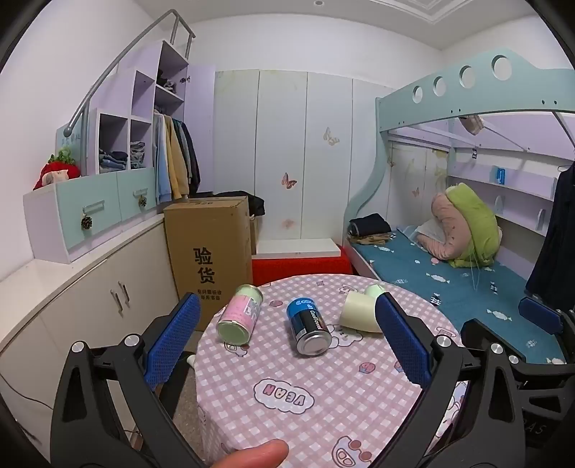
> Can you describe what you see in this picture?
I see a bedroom with a checkered table holding a few can- or cup-shaped items, a cardboard box, cabinets, hanging clothes and a bed, with black and blue gripper jaws in the foreground.
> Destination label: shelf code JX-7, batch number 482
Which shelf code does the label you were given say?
JX-7
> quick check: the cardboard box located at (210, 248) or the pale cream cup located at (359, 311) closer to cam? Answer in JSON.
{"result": "pale cream cup"}
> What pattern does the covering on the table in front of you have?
It has a pink and white checkered pattern with small cartoon pictures on it.
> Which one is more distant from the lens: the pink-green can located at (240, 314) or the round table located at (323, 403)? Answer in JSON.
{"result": "pink-green can"}
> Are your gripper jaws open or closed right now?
My gripper jaws are open.
